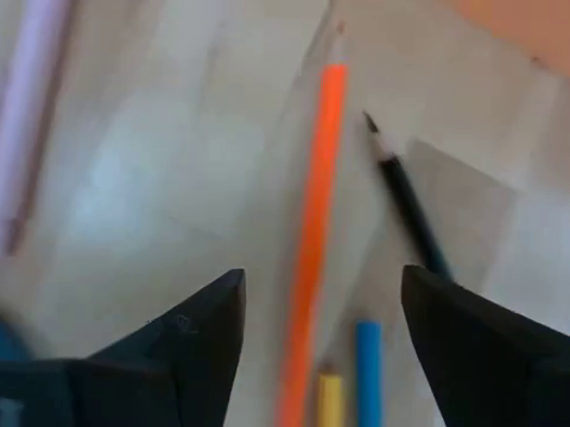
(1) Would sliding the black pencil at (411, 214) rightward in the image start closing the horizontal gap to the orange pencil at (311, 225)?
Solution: no
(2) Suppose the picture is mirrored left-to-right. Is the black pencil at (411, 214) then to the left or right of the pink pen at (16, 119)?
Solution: left
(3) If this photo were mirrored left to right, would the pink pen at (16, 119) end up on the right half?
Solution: yes
